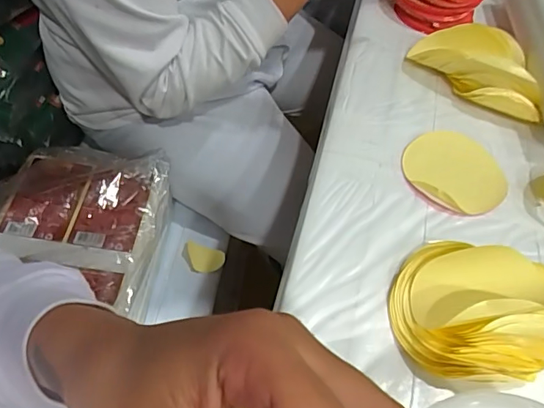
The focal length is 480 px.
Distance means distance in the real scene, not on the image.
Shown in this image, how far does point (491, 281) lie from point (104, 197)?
16.00 inches

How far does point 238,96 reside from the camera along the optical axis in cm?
66.7

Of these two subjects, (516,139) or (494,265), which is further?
(516,139)

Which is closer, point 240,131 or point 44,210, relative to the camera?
point 44,210

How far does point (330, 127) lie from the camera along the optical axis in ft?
1.609

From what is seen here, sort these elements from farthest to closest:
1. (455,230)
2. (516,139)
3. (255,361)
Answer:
(516,139) → (455,230) → (255,361)

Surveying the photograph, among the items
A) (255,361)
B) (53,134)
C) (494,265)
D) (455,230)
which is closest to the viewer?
(255,361)

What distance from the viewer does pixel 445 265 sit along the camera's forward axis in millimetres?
372

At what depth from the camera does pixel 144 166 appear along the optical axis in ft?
1.881

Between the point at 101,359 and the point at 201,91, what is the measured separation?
0.401 meters

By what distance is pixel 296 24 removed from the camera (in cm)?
80.1

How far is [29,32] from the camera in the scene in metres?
0.626

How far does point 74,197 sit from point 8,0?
0.261 meters

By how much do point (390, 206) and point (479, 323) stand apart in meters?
0.134

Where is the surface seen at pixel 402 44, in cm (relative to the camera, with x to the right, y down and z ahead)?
(15.6, -19.2, 58.4)

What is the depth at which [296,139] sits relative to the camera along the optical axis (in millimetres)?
682

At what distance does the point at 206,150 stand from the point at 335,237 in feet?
0.934

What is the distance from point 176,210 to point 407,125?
14.30 inches

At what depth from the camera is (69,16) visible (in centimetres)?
43.8

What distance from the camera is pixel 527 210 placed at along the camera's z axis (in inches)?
17.90

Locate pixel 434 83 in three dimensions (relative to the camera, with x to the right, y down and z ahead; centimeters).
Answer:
(18.0, -13.4, 54.5)

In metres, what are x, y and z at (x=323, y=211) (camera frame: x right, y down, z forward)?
(0.044, 0.006, 0.429)
